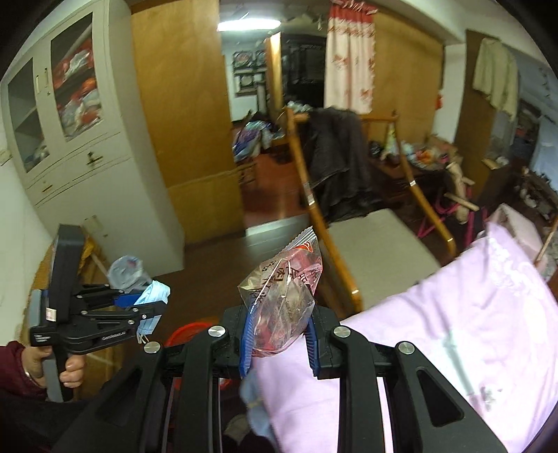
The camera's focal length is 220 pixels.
Hey, which is nearer the camera, point 255,84 or the spot at 153,293?
Answer: the spot at 153,293
Distance of point 255,251 from the lens? No need to be exact.
Answer: 1557 millimetres
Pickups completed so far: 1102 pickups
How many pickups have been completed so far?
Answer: 1102 pickups
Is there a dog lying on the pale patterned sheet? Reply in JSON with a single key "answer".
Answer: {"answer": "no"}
Quick sanity check: the dark jacket at 335,160 more than 1700 millimetres out from the camera? Write 1 for yes and 0 for no.
Answer: 0
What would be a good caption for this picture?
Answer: A gripper holds up a crumpled clear wrapper in a lived-in bedroom.
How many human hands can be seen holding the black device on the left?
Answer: One hand
